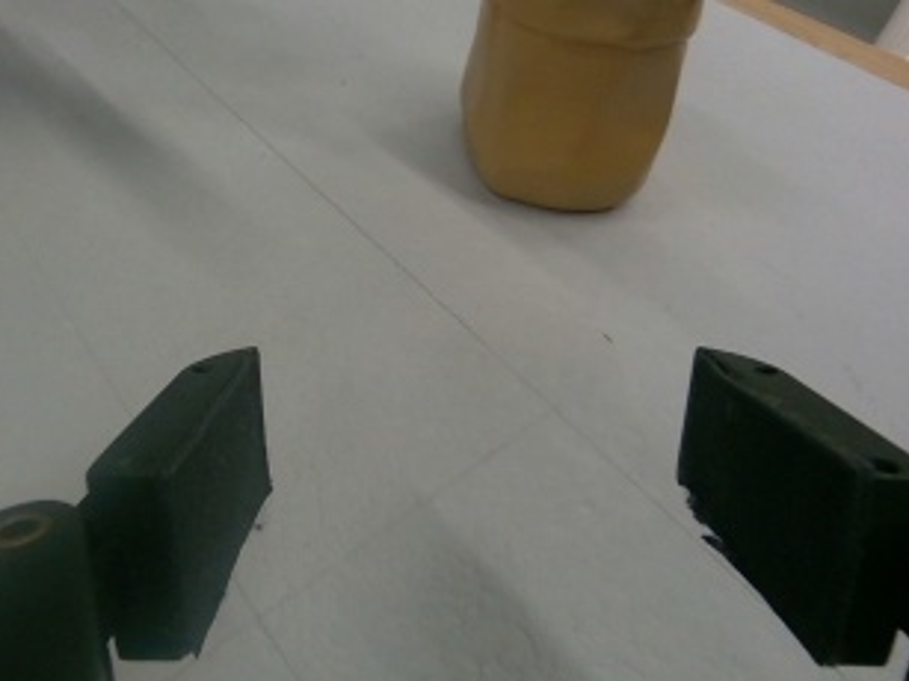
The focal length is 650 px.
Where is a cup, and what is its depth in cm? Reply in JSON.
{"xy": [578, 96], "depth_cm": 20.2}
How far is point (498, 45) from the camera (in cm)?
20.7
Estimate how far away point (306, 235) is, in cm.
21.5
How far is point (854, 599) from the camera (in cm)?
7.0
